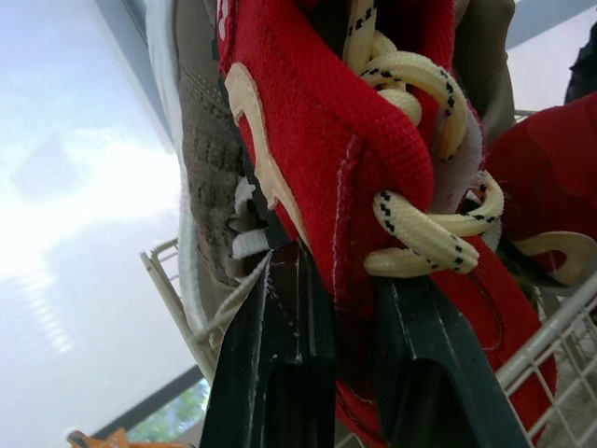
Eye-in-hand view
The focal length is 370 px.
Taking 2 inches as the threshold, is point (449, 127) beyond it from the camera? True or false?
true

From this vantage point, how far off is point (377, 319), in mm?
68 millimetres

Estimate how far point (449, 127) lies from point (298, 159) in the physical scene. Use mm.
29 millimetres

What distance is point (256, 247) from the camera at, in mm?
130 millimetres

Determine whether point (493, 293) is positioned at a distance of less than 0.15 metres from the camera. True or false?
true

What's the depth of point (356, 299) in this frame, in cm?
6.9 centimetres

